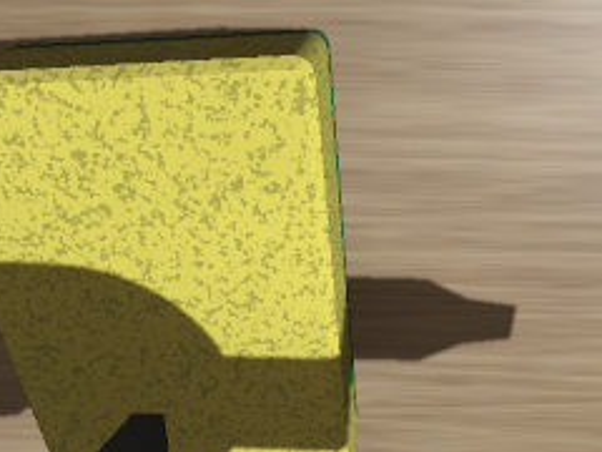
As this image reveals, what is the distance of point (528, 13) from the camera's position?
13.2cm

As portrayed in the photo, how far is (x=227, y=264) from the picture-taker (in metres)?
0.12

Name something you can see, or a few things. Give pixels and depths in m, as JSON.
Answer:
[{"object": "sponge", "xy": [164, 254], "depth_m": 0.122}]

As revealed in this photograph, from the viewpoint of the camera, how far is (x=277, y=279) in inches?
4.79

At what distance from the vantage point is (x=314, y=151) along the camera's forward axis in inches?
4.36
